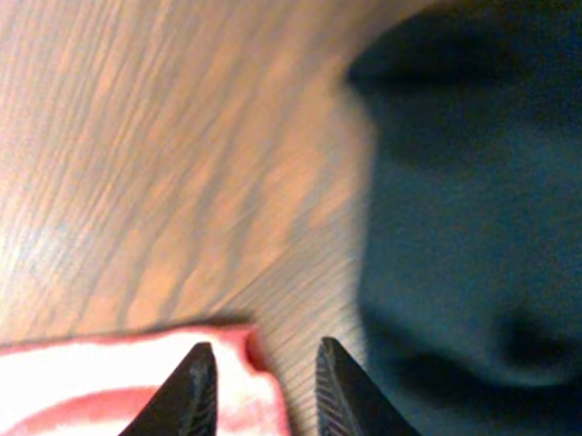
The horizontal offset in the image from the tool tip to the navy garment at (534, 298) is ninety millimetres right.
The along-axis distance from the fingertips to the navy garment at (534, 298) works out to fifty-two millimetres.
